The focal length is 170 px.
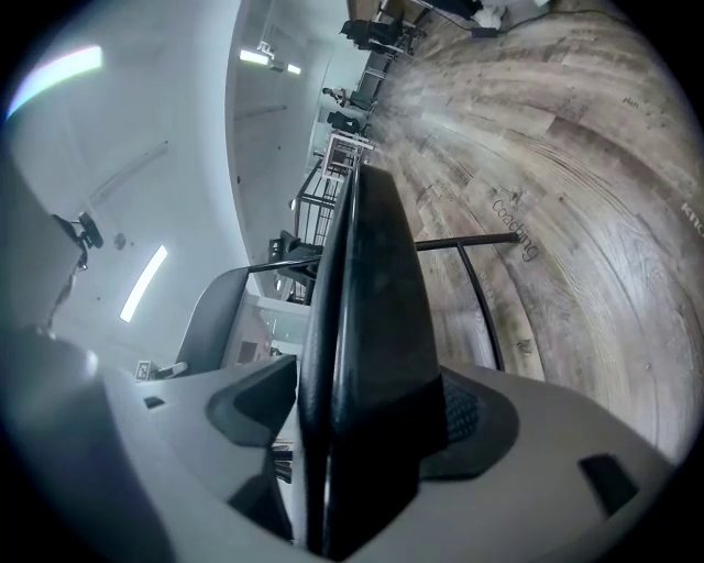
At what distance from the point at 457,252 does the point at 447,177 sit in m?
0.36

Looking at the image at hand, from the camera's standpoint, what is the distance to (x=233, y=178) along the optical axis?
7.229ft

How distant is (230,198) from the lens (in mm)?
2397

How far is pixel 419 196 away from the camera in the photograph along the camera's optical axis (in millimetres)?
800

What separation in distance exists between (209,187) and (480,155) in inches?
143.25

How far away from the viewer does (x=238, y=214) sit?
105.70 inches

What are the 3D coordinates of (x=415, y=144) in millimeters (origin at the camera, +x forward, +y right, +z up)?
(919, 415, 897)

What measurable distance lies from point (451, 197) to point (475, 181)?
122 mm

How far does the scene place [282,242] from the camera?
173.1cm

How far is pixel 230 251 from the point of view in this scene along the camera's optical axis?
343.1 cm

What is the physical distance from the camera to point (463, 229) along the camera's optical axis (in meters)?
0.48

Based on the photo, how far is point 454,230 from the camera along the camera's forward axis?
0.52 m

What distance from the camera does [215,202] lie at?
7.940 ft

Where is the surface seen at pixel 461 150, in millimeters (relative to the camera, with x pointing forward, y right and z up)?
(503, 431, 509)

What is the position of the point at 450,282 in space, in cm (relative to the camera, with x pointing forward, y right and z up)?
(50.8, 32.0, -1.9)

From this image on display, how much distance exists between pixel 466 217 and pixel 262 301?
934 millimetres
